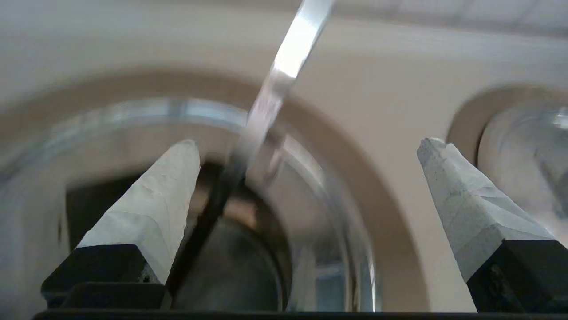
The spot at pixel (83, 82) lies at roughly 21.8 cm from the camera.
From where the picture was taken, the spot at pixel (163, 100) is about 23.0 cm away.
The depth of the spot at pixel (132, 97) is 22.5 cm.
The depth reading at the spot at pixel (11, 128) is 18.8 cm.
